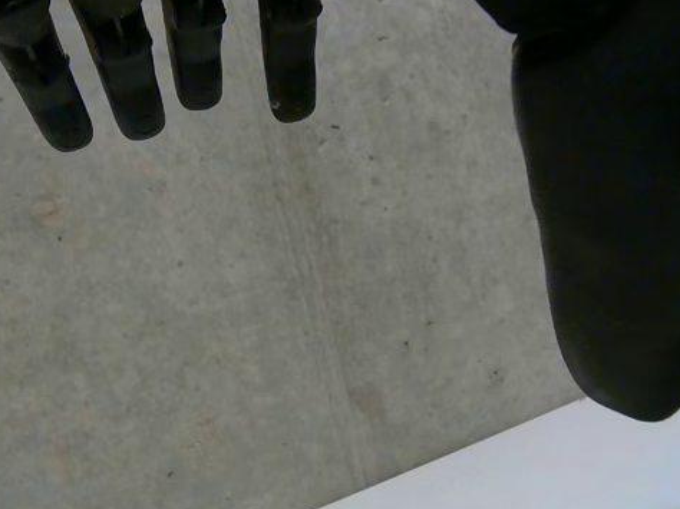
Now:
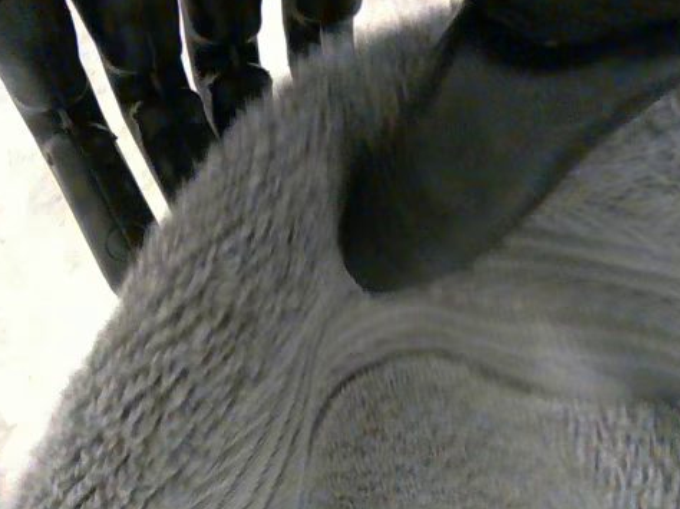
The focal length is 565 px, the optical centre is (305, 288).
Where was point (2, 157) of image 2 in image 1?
out of view
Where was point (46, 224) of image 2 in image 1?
out of view
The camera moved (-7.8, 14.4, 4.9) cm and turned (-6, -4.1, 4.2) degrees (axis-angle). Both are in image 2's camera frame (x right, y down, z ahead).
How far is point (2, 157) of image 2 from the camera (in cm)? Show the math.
Match in image 1: out of view, so can't triangulate
Depth ~ 51.1 cm
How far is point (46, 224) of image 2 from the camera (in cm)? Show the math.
Match in image 1: out of view, so can't triangulate
Depth ~ 52.7 cm
